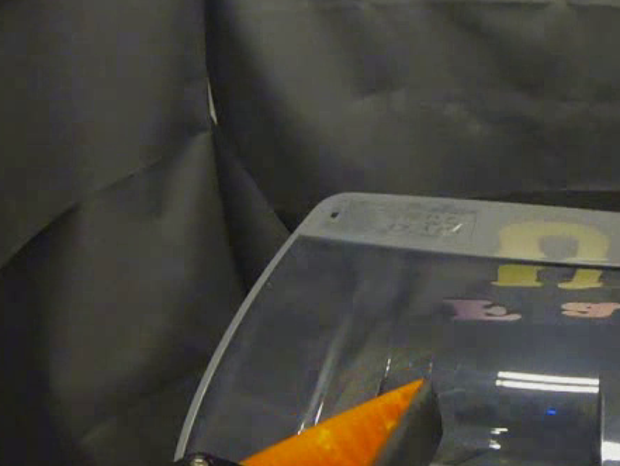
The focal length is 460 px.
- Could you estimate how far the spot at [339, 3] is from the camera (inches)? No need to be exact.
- About 25 inches.
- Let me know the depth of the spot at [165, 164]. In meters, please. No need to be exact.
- It's roughly 0.70 meters from the lens.
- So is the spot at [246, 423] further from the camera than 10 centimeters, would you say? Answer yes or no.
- yes
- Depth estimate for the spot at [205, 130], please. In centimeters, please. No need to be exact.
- 74 centimeters, roughly.
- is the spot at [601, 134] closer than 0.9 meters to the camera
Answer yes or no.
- yes
